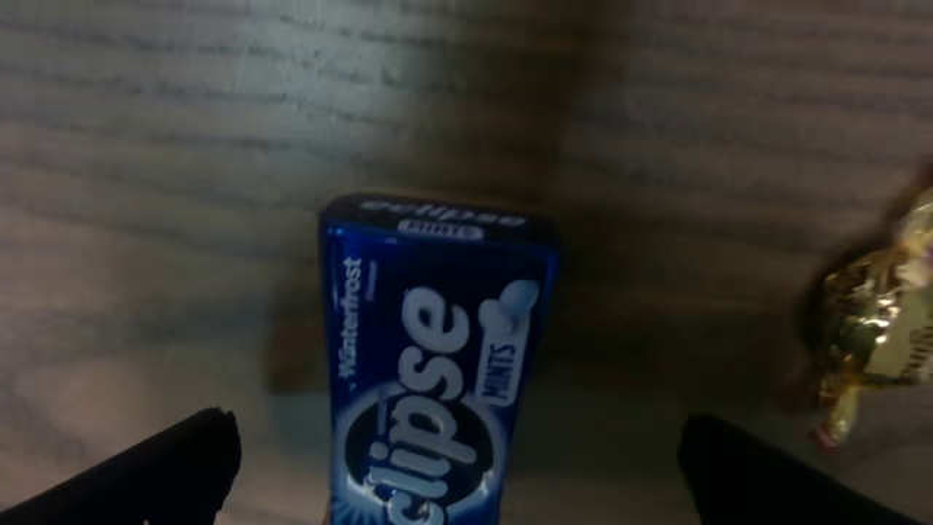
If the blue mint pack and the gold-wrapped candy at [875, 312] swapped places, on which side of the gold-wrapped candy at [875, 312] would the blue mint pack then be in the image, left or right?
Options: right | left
right
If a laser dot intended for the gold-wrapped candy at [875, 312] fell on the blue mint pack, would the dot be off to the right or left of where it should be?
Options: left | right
left
